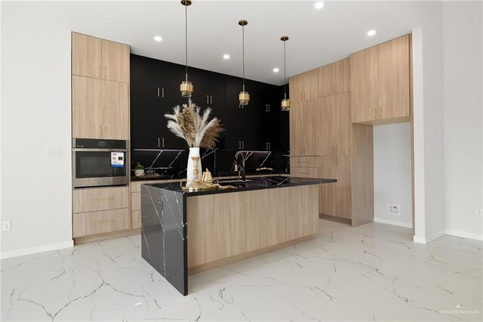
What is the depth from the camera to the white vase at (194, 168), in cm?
269.3
